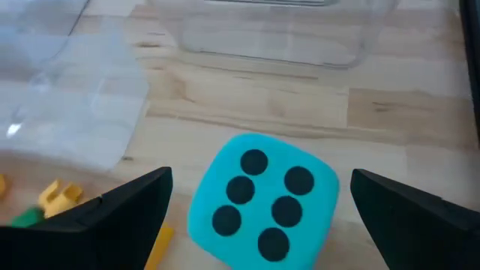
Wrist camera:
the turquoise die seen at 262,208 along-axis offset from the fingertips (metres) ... 0.02
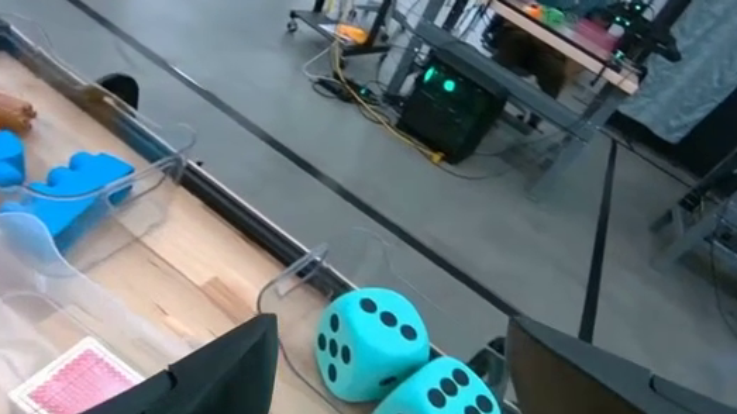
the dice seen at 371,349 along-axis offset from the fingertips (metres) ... 0.24
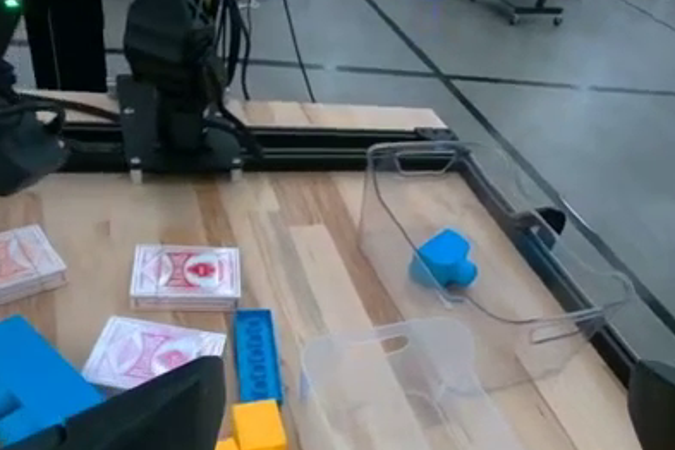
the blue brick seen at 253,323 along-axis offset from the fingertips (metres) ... 0.34
